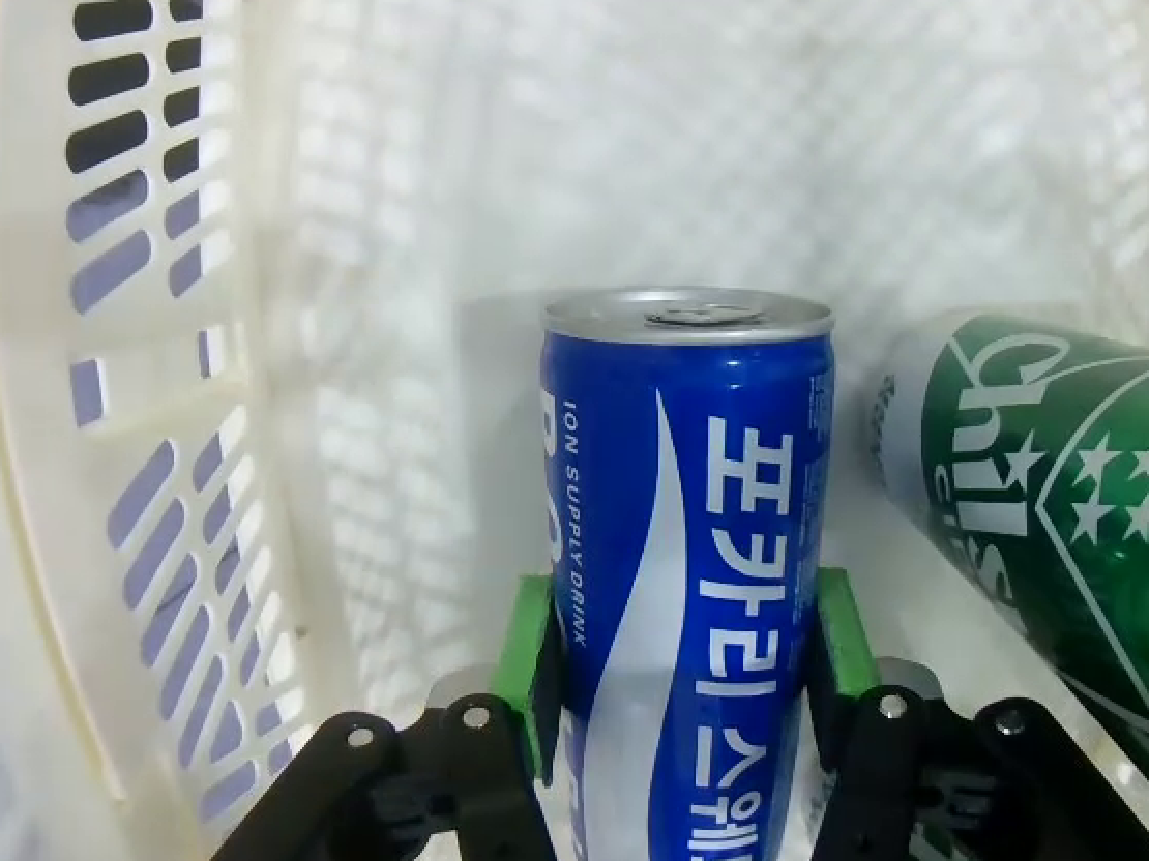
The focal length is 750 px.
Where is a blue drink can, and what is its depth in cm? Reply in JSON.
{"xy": [686, 506], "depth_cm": 11.0}
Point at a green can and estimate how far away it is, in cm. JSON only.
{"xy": [1110, 528], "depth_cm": 7.5}
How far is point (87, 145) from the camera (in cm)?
9.2
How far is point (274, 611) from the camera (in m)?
0.16
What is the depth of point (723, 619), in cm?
11.4
